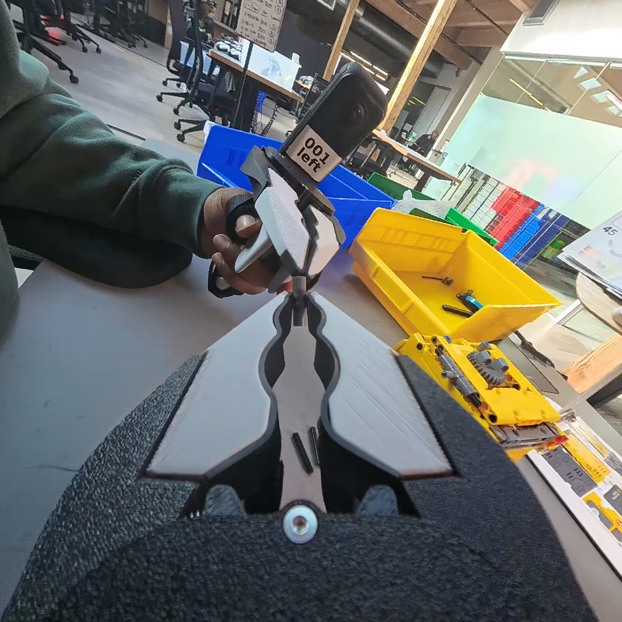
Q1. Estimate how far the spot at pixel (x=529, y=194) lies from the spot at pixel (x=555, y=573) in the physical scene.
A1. My estimate is 546.3 cm.

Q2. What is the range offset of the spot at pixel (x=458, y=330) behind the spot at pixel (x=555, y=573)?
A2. The spot at pixel (x=458, y=330) sits 31.5 cm further back.

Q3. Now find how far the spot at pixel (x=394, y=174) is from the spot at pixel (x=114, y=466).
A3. Straight line: 532.9 cm.

